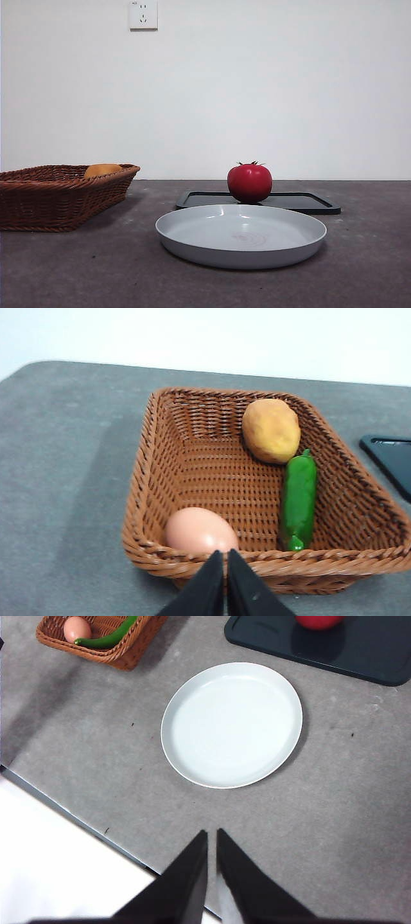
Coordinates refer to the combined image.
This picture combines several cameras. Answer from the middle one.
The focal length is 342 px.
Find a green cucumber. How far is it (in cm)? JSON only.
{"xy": [298, 500], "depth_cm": 29.6}
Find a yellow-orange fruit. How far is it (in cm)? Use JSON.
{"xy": [270, 431], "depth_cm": 36.4}
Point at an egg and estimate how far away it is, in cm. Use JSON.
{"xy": [199, 530], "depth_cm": 23.5}
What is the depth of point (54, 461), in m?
0.373
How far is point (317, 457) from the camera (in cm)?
35.2
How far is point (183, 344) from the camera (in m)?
0.669
